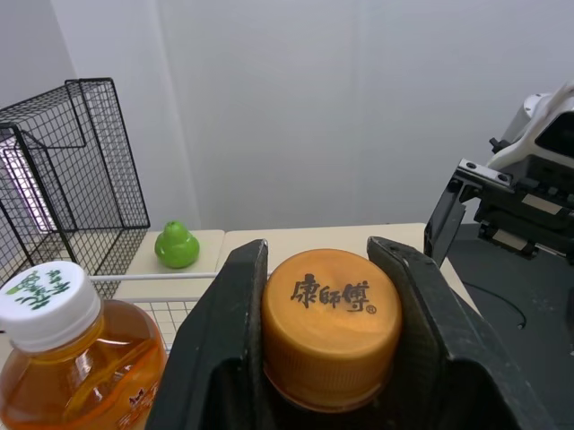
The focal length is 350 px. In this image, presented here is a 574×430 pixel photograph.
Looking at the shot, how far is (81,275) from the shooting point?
0.133 metres

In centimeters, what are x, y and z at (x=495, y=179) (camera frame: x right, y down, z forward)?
(11.6, -2.1, 19.8)

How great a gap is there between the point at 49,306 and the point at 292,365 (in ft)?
0.322

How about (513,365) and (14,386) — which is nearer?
(513,365)

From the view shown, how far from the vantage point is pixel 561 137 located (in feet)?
0.567

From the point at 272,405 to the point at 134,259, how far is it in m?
0.600

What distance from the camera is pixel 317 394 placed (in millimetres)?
68

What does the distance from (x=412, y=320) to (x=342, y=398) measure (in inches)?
0.79

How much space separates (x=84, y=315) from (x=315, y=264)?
0.321ft

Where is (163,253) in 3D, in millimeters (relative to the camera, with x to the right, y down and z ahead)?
(-194, 58, 553)

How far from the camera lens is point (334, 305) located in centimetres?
7.2

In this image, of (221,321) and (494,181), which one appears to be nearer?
(221,321)

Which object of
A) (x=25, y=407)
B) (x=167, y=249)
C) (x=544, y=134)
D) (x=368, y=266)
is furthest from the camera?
(x=167, y=249)

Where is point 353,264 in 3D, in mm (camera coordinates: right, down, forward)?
(15, 11, 83)

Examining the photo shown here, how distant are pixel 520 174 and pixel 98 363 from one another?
0.229 metres

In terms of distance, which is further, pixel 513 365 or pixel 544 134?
pixel 544 134

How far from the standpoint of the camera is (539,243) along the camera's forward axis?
20.0cm

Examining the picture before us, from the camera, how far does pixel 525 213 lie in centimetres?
19.9

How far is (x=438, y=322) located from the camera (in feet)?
0.197

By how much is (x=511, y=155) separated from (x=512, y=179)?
14 millimetres

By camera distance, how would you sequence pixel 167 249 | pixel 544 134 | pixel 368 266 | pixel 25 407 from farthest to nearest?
1. pixel 167 249
2. pixel 544 134
3. pixel 25 407
4. pixel 368 266

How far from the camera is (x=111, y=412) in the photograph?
0.451ft

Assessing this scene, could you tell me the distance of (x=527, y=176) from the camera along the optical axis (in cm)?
19.5
